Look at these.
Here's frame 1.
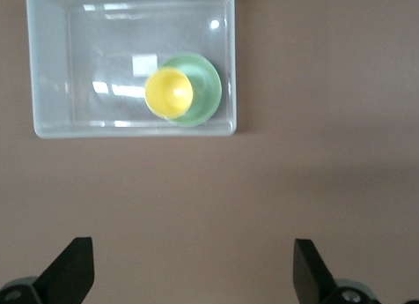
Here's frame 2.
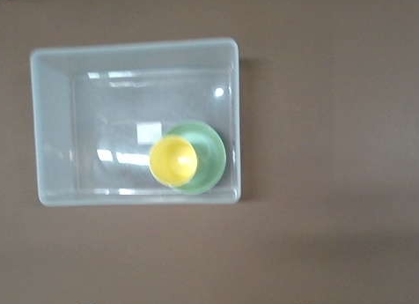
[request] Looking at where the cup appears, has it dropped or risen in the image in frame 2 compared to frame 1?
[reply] dropped
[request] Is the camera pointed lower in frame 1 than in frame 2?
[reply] yes
